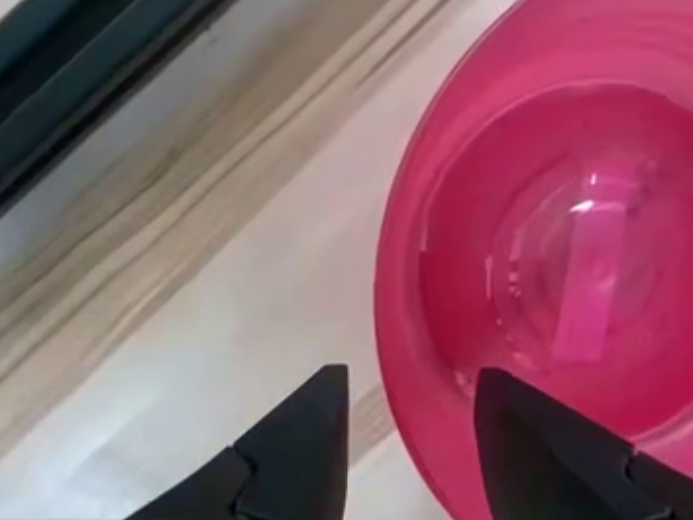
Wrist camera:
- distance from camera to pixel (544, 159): 14.6 cm
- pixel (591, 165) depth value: 14.6 cm
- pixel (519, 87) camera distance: 14.2 cm
